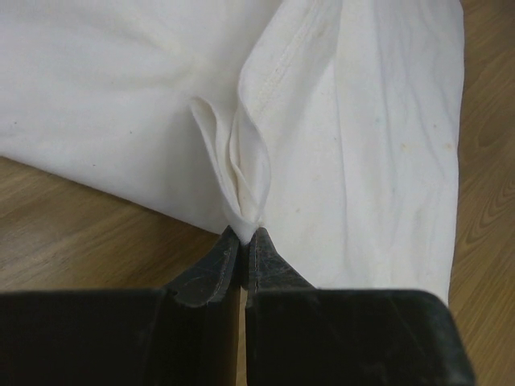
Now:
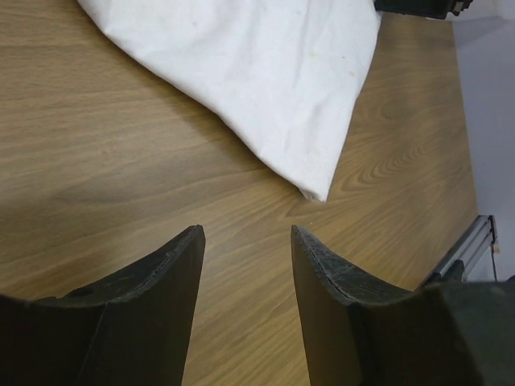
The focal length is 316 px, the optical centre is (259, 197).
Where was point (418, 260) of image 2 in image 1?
out of view
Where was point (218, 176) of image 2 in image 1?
hidden
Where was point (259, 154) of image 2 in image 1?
hidden
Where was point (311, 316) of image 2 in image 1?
on the gripper
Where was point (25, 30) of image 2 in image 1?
hidden
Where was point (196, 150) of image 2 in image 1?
hidden
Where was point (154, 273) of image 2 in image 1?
on the gripper
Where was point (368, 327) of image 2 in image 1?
on the gripper
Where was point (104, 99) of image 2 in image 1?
hidden
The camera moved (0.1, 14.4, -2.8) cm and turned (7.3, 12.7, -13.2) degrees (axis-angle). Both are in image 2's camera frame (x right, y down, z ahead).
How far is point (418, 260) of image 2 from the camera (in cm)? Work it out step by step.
Match in image 1: out of view, so can't triangulate
Depth by eye ≈ 46.3 cm
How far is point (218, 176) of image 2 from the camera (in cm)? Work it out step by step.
Match in image 1: hidden, so can't triangulate
Depth by eye ≈ 23.5 cm
